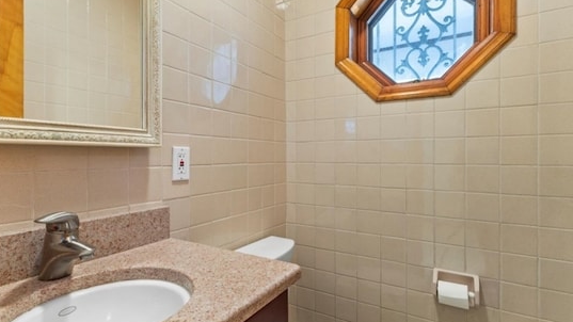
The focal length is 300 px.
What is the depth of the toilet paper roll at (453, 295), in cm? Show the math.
Edge pixels: (436, 291), (469, 298)
Real size ≈ 13.7 cm
Size in the image = √((469 − 436)² + (298 − 291)²) = 34 px
Distance from the camera = focal length × real size ÷ size in the image = 300 × 13.7 ÷ 34 = 120.9 cm
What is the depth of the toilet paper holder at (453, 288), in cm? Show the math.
Edge pixels: (433, 282), (479, 282)
Real size ≈ 20.3 cm
Size in the image = 479 − 433 = 46 px
Distance from the camera = focal length × real size ÷ size in the image = 300 × 20.3 ÷ 46 = 132.4 cm
